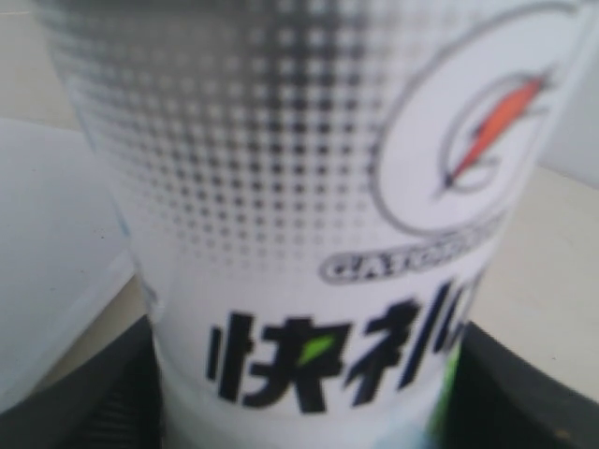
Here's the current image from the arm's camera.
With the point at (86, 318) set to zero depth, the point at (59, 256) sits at 32 millimeters.
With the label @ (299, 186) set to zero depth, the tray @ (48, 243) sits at 179 millimeters.
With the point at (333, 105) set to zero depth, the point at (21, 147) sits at 270 millimeters.
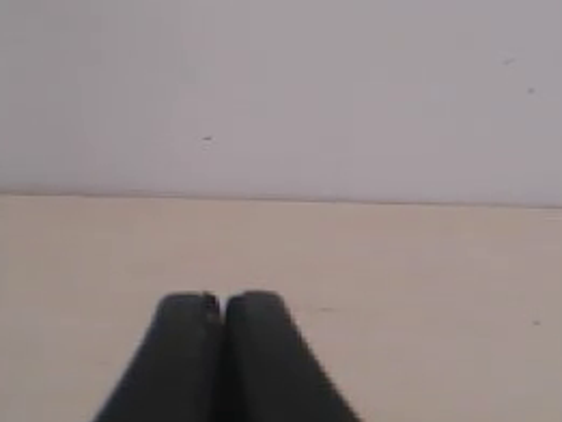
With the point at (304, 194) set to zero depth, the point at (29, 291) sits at -122 millimeters.
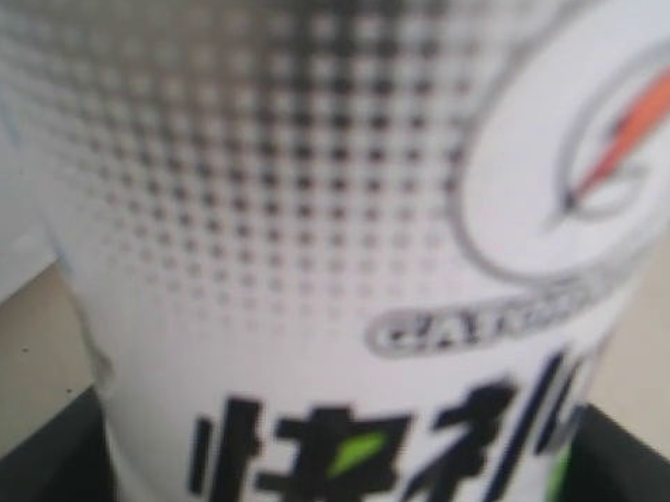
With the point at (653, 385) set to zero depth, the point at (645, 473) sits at -181 millimeters.
